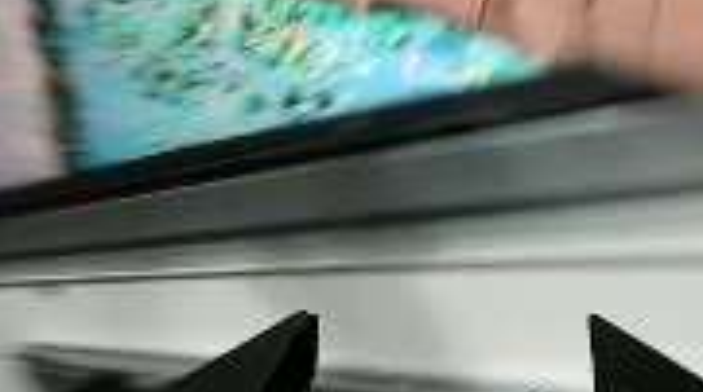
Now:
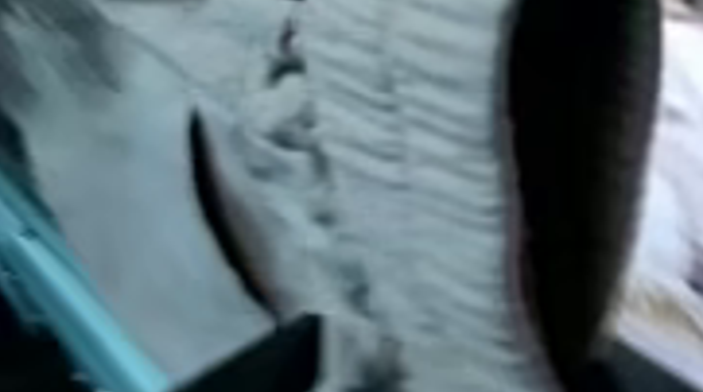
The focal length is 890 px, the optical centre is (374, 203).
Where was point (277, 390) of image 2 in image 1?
on the gripper
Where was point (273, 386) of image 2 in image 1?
on the gripper
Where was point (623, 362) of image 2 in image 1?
on the gripper
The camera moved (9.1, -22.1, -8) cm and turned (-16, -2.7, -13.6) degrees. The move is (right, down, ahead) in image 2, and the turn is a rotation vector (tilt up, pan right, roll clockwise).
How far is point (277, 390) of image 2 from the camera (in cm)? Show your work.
In image 1: it moves with the camera, so can't triangulate
Estimated depth ≈ 13.7 cm
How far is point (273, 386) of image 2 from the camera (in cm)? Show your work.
In image 1: it moves with the camera, so can't triangulate
Estimated depth ≈ 13.5 cm
